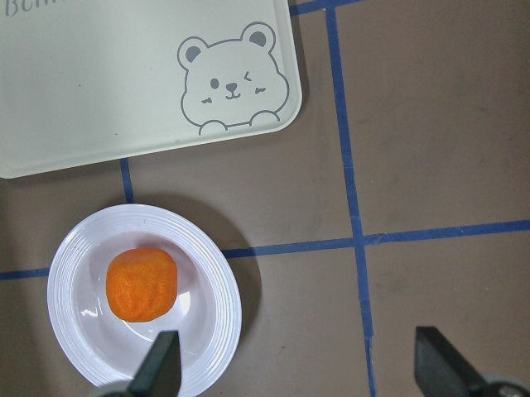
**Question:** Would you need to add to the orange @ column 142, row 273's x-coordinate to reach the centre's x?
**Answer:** yes

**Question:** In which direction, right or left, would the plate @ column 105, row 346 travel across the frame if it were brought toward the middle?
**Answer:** right

